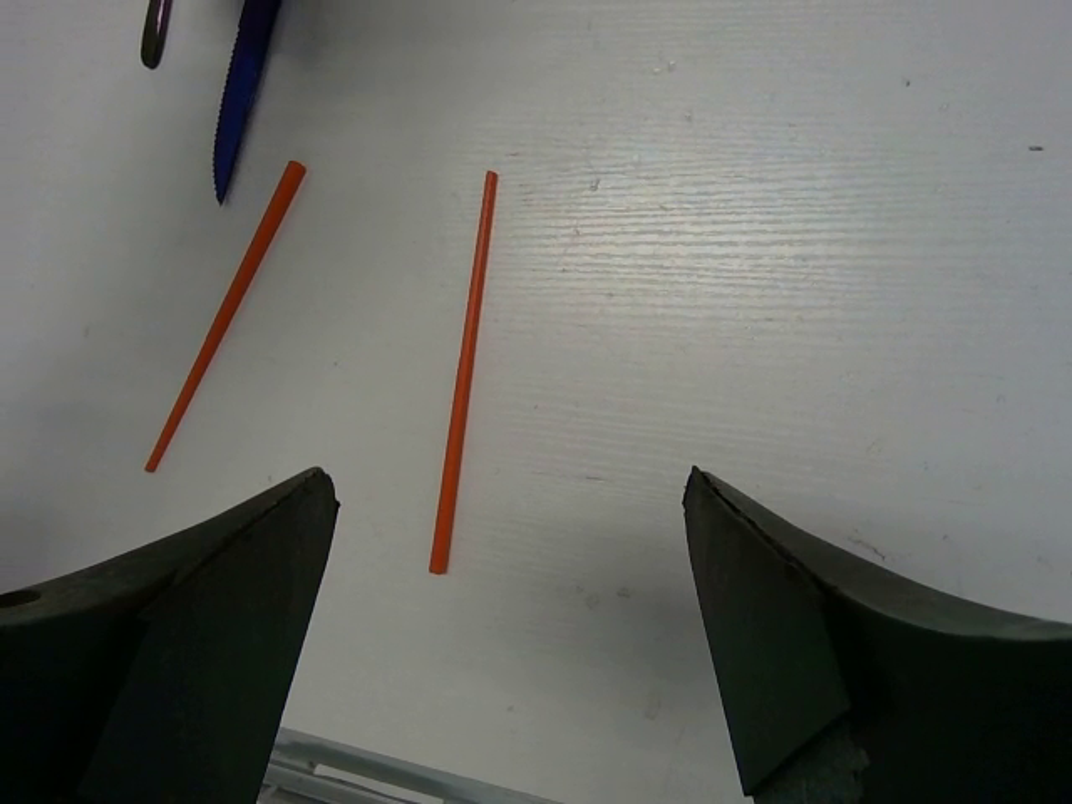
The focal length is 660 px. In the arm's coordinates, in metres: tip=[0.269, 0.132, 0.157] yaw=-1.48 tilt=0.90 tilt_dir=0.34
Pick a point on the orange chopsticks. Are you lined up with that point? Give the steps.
Orange chopsticks: pixel (464, 369)
Spot straight below the gripper: (619, 442)
Error right in the picture: about -0.071 m
Error up in the picture: about 0.032 m
Picture right, in the arm's axes = (cos(yaw), sin(yaw)) = (cos(-1.48), sin(-1.48)) = (0.091, -0.996)
Picture up, in the arm's axes = (-sin(yaw), cos(yaw)) = (0.996, 0.091)
Move = error right * picture right + error up * picture up = -0.071 * (0.091, -0.996) + 0.032 * (0.996, 0.091) = (0.025, 0.074) m
New position = tip + move = (0.269, 0.132) + (0.025, 0.074) = (0.294, 0.206) m
Length of the move = sqrt(0.025^2 + 0.074^2) = 0.078 m
Lined up (within 0.02 m)? 0.078 >= 0.02, so no
